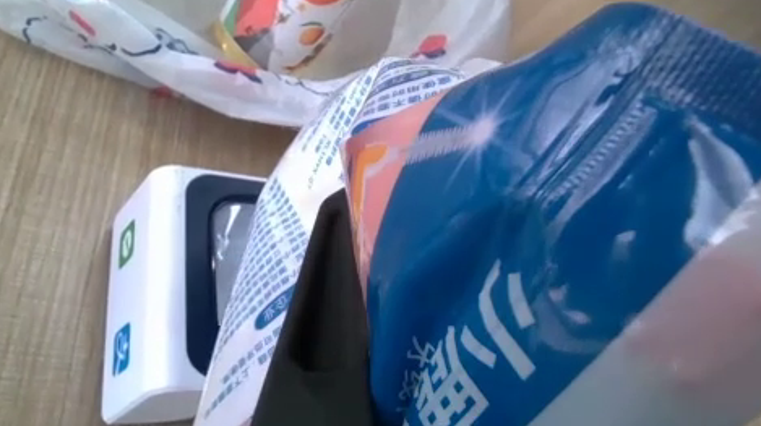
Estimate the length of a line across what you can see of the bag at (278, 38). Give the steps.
Actual span ≈ 27.0 cm
Opposite edges: (21, 38), (507, 38)
Apparent span = 507 - 21 = 486 px
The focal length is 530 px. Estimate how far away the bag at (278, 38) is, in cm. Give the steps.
Depth = focal length * actual span / apparent span = 530 * 27.0 / 486 = 29.4 cm
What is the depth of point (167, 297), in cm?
19.0
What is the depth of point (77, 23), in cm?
24.1
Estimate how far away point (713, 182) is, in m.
0.044
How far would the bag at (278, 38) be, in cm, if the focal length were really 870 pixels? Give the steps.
Depth = focal length * actual span / apparent span = 870 * 27.0 / 486 = 48.3 cm
